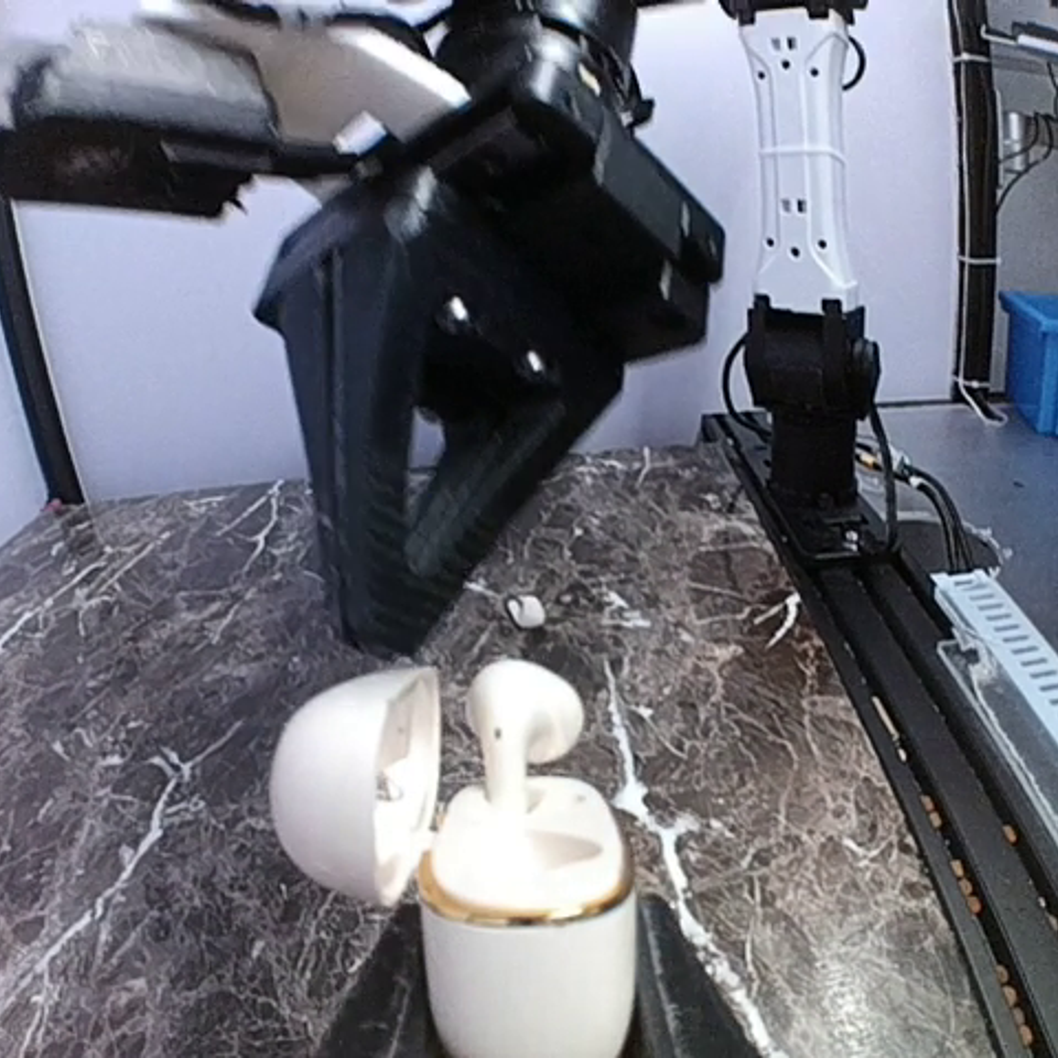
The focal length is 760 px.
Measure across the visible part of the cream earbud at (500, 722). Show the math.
True size ≈ 1.6 cm
Endpoints: (468, 700), (553, 760)
Apparent size = sqrt((553 - 468)^2 + (760 - 700)^2) = 104 px
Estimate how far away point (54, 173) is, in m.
0.105
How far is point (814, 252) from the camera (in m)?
0.417
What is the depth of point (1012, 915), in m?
0.211
